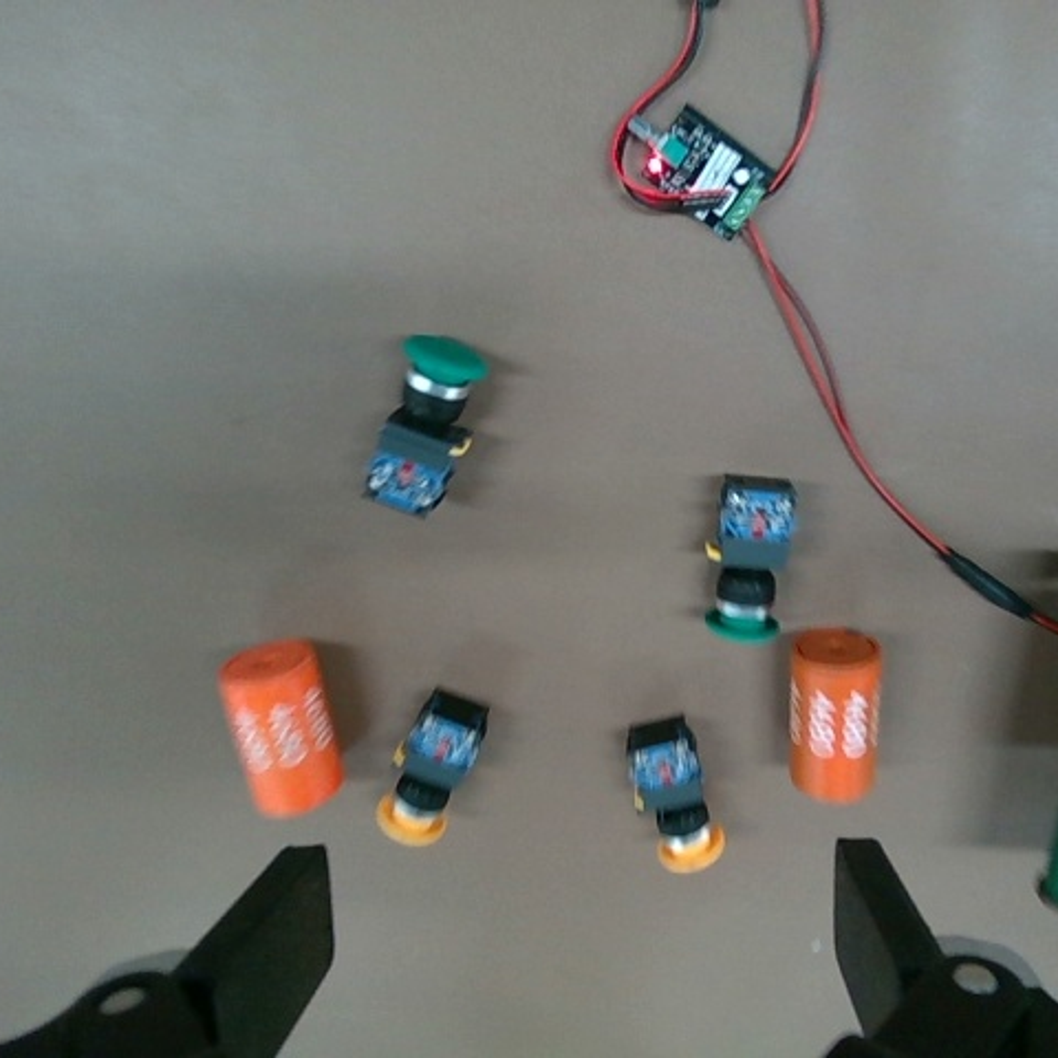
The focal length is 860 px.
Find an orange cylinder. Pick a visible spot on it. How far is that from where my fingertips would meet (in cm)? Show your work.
Where the fingertips would meet: pixel (588, 861), depth ≈ 16.4 cm
Orange cylinder: pixel (270, 684), depth ≈ 42.5 cm
Ahead = object depth − fingertip depth = 42.5 − 16.4 = 26.1 cm
Right of the fingertips ≈ -17.5 cm
Down from the fingertips ≈ 1.1 cm
Straight-line distance = √(ahead² + right² + down²) = √(26.1² + (-17.5)² + 1.1²) = 31.4 cm
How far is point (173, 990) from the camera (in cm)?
10.6
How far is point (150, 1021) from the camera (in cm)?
9.9
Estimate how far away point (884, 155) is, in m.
0.372
